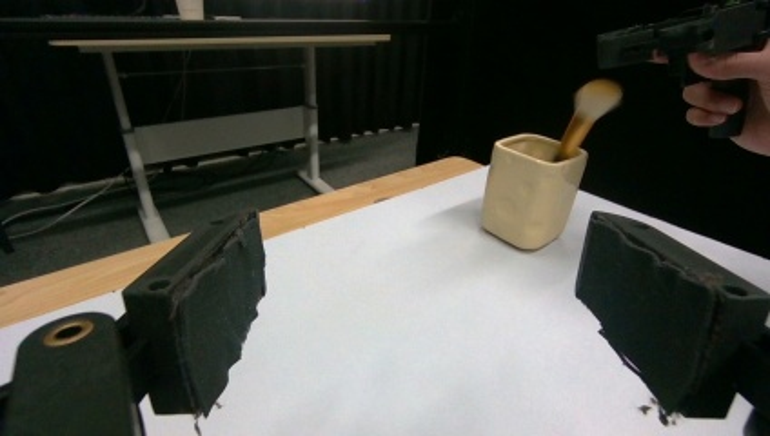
Is the pixel column number of the cup higher than that of the image's centre column?
a. yes
b. no
a. yes
Suppose you stand behind the camera facing the same way. Which shoulder, right or left, is the cup closer to?
a. right
b. left
a. right
